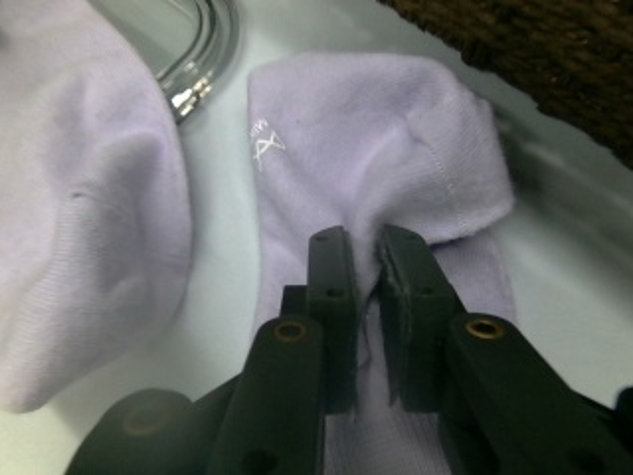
- camera range to the point at (497,32): 0.115 metres
- the point at (497,105) depth value: 0.128 metres
- the point at (497,32) ↔ the point at (325,266) distance: 0.085 metres
- the point at (331,242) depth from viewpoint: 0.089 metres
- line length the point at (331,242) to the point at (442,371): 0.033 metres
- the point at (80,398) depth from viewpoint: 0.116 metres
- the point at (594,379) depth value: 0.103 metres
